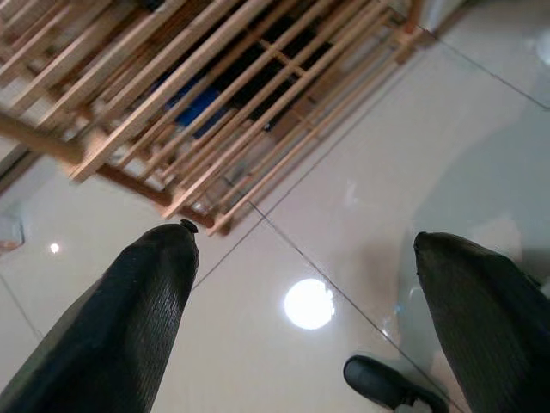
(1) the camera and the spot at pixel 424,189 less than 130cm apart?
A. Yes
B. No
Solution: A. Yes
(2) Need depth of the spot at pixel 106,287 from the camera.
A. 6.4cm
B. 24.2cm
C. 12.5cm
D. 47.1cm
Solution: A. 6.4cm
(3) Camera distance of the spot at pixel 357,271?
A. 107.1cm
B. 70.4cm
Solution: B. 70.4cm
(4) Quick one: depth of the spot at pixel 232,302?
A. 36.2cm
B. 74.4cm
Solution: B. 74.4cm
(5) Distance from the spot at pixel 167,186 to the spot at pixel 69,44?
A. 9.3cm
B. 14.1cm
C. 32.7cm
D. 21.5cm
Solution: D. 21.5cm
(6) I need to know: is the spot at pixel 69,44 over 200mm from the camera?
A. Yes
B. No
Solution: A. Yes
